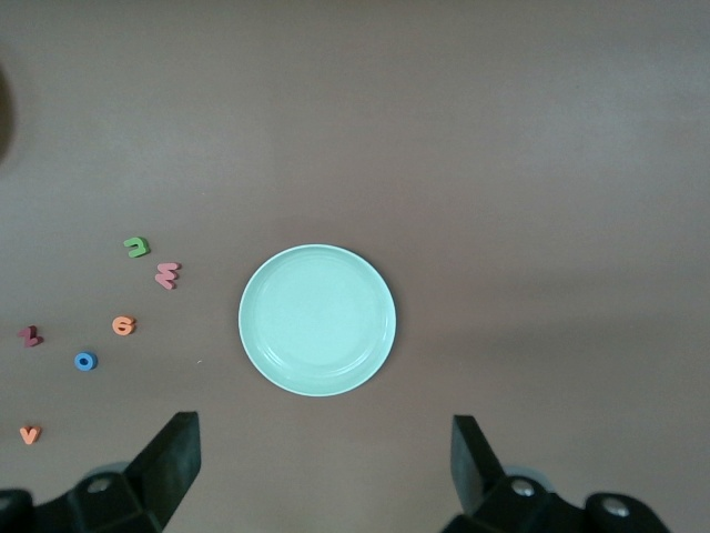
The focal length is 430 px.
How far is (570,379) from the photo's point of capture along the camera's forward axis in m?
0.573

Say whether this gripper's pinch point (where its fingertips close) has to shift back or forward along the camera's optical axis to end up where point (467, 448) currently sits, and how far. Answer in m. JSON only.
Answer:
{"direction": "back", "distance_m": 0.039}

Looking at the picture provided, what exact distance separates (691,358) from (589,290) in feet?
0.561

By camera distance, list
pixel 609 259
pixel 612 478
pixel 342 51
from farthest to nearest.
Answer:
pixel 612 478 → pixel 609 259 → pixel 342 51

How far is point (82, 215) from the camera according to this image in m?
0.546

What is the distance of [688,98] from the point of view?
515 millimetres

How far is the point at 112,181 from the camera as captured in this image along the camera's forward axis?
1.768ft

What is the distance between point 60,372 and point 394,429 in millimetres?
463

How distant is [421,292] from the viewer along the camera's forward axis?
557 mm

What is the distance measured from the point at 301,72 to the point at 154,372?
0.435 metres

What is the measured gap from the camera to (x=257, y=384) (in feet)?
1.905

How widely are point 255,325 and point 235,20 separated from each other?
1.224ft

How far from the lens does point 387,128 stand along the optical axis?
1.722ft

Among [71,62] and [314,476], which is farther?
[314,476]

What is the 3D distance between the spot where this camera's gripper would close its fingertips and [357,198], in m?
0.403

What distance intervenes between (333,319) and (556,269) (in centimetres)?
29.5

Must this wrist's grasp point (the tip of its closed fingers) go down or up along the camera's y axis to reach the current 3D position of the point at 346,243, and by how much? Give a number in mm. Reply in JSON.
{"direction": "up", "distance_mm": 91}

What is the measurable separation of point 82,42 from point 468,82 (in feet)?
1.535

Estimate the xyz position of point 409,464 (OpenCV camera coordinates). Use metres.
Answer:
(0.073, 0.274, 0.597)

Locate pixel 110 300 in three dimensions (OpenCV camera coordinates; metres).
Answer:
(-0.327, 0.042, 0.564)

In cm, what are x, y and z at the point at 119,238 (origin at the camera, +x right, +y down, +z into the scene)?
(-30.8, -3.9, 55.0)

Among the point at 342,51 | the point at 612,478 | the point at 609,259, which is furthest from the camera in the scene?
the point at 612,478

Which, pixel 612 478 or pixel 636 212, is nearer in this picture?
pixel 636 212

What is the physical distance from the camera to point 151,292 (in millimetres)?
562

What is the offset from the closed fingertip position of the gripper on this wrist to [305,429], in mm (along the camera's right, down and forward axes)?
(-61, 162, 427)

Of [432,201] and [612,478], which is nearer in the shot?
[432,201]

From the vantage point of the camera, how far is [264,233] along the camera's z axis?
0.547 metres
